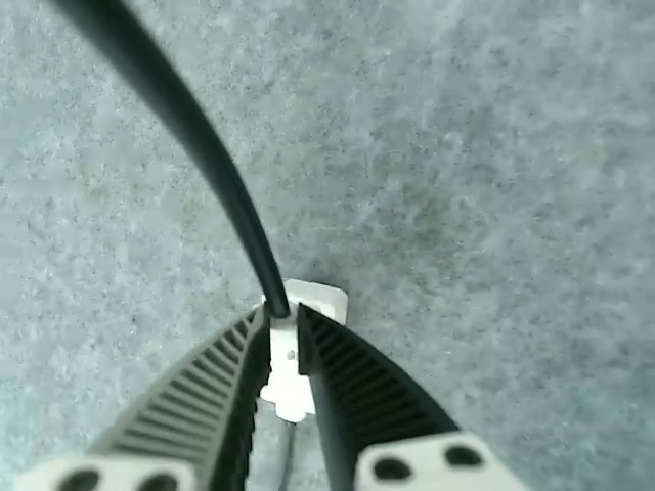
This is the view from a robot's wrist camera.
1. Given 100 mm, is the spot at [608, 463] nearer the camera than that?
No
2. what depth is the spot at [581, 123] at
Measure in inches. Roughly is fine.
About 6 in
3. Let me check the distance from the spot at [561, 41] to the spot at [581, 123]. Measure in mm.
About 28 mm
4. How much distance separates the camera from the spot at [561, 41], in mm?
About 154 mm
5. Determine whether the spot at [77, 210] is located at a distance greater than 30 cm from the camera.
No
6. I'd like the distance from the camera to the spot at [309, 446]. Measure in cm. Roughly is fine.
About 20 cm
